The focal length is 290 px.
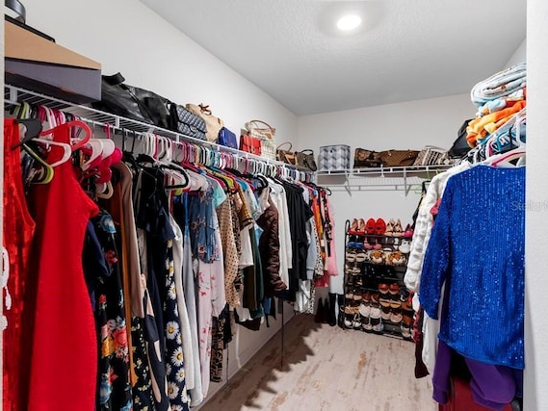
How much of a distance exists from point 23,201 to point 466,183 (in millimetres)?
1369

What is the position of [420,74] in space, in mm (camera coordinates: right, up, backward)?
(1277, 1148, -2596)

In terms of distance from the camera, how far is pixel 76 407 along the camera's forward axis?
2.34 feet

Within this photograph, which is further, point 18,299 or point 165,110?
point 165,110

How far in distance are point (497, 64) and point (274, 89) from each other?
1845 millimetres

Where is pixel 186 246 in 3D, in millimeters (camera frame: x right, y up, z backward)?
(-393, -185, -1270)

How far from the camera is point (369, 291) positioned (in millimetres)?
3149

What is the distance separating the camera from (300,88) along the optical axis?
9.49 feet

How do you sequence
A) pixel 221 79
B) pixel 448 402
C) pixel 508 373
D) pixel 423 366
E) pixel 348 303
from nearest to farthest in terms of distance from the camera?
pixel 508 373, pixel 448 402, pixel 423 366, pixel 221 79, pixel 348 303

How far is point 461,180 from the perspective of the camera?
1.08 m

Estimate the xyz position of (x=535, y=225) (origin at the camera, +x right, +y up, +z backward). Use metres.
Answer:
(0.65, -0.05, -0.75)

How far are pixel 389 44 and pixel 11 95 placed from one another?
2.20 metres

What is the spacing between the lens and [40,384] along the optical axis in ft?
2.29

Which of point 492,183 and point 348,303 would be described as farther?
point 348,303

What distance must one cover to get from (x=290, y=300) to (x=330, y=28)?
195cm

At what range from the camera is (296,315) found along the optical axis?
345 cm

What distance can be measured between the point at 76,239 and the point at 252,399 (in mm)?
1771

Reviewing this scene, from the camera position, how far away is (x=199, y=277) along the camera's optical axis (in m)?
1.32

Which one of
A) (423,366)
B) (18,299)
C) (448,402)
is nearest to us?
(18,299)

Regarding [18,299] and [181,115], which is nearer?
[18,299]

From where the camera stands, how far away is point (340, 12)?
174 cm

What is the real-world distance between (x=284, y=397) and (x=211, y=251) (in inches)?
51.8

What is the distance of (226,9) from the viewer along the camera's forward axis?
5.53 feet
